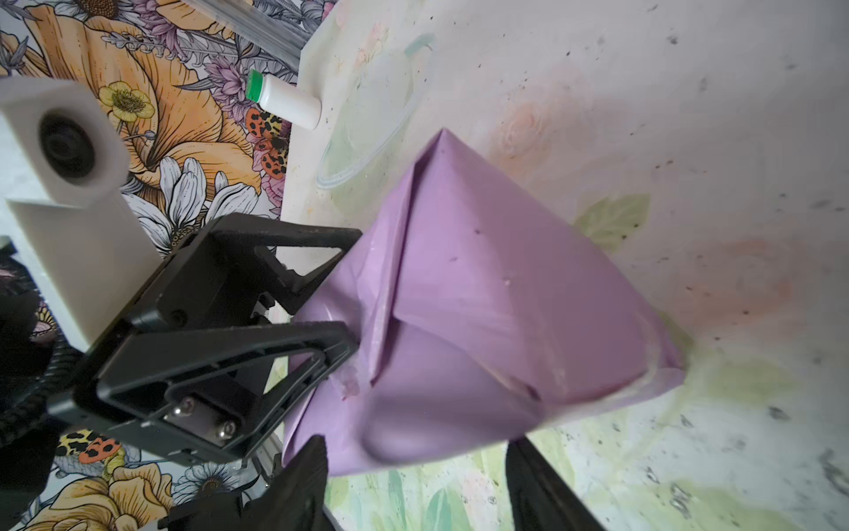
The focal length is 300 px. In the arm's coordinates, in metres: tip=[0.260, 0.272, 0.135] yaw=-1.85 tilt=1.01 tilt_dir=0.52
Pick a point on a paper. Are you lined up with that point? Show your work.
Paper: at (483, 284)
Going straight down, the gripper lands at: (413, 451)
Offset right in the picture: about 0.035 m
Offset up in the picture: about 0.045 m
Picture right, in the arm's axes = (cos(yaw), sin(yaw)) = (cos(-1.85), sin(-1.85)) = (-0.276, -0.961)
Picture up, in the arm's axes = (-sin(yaw), cos(yaw)) = (0.961, -0.276)
Move = offset right * picture right + offset up * picture up = 0.035 * (-0.276, -0.961) + 0.045 * (0.961, -0.276) = (0.034, -0.046) m
Goal = tip + move = (0.260, 0.272) + (0.034, -0.046) = (0.294, 0.226) m
Length of the move = sqrt(0.034^2 + (-0.046)^2) = 0.057 m
Lined up (within 0.02 m)? 0.057 >= 0.02, so no
